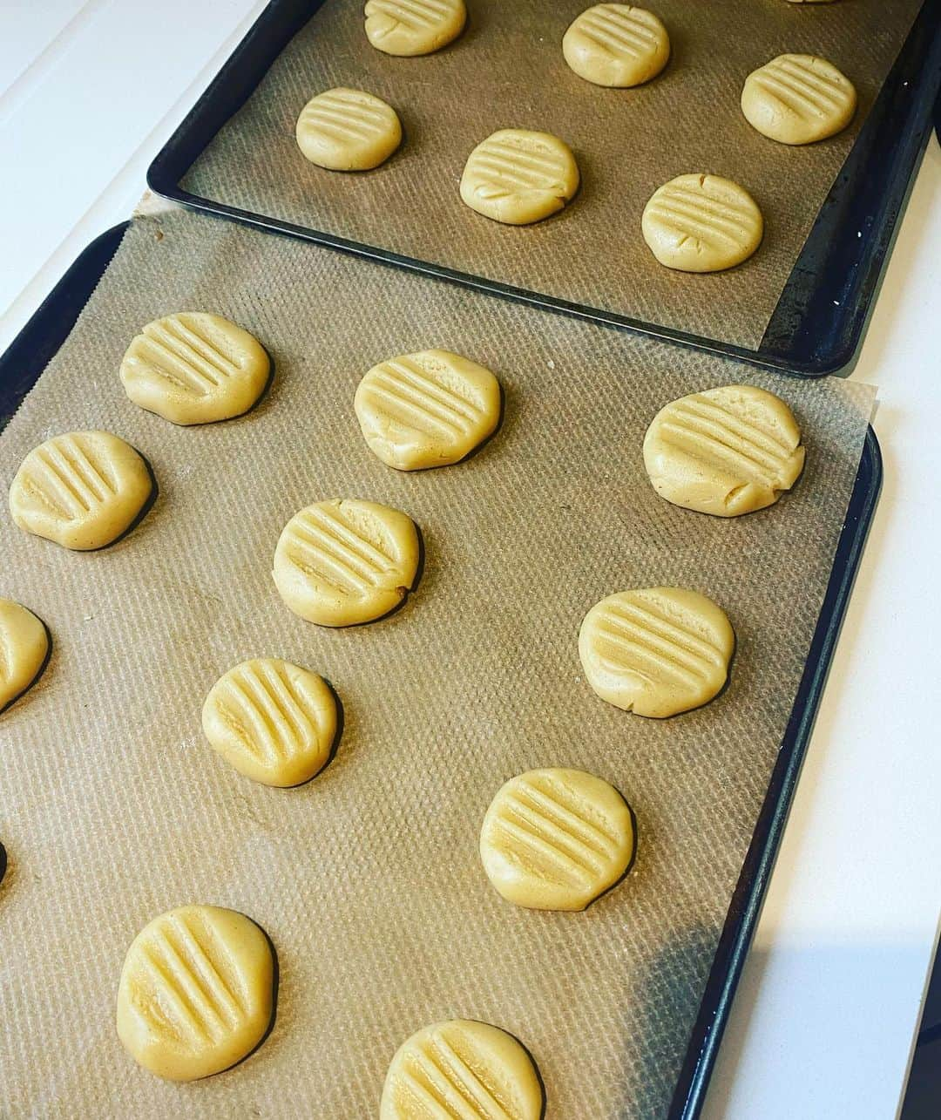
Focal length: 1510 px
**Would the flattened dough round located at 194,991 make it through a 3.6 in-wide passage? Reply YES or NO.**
YES

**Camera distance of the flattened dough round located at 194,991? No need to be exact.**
0.42 m

